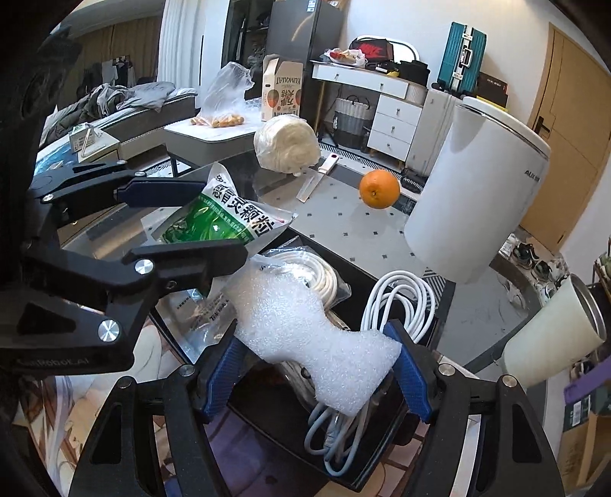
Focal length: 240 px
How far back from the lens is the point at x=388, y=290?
roughly 14 cm
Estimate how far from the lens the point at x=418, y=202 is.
roughly 31 cm
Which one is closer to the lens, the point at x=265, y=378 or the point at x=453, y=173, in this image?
the point at x=265, y=378
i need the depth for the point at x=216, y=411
roughly 7 cm
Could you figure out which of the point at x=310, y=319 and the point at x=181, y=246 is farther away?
the point at x=310, y=319
